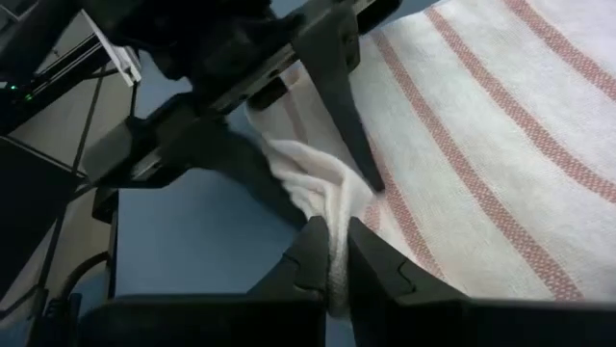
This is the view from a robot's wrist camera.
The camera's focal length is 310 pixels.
The point at (x=310, y=180) is at a depth of 13.2 centimetres.
The point at (x=116, y=161) and the point at (x=531, y=31) sit about 21.3 centimetres from each other.
The point at (x=531, y=31) has a depth from the camera of 15.4 centimetres.
The point at (x=116, y=161) appears at a camera distance of 14.8 centimetres.
